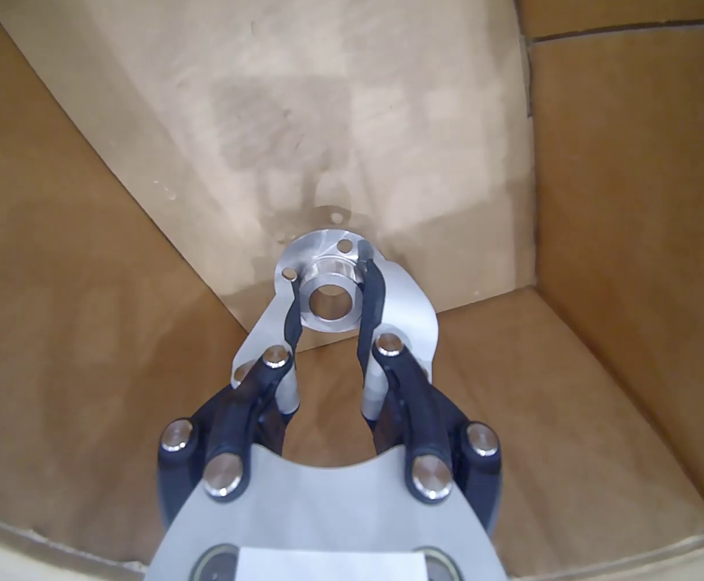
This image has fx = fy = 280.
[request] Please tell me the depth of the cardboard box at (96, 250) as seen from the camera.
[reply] I'd say 12.2 centimeters.
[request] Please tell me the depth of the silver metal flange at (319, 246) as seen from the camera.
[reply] I'd say 13.3 centimeters.
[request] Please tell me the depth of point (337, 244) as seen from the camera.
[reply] I'd say 13.3 centimeters.
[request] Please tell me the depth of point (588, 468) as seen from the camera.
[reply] I'd say 11.4 centimeters.
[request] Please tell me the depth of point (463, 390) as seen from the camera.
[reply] I'd say 16.1 centimeters.
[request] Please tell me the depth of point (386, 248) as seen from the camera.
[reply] I'd say 17.5 centimeters.
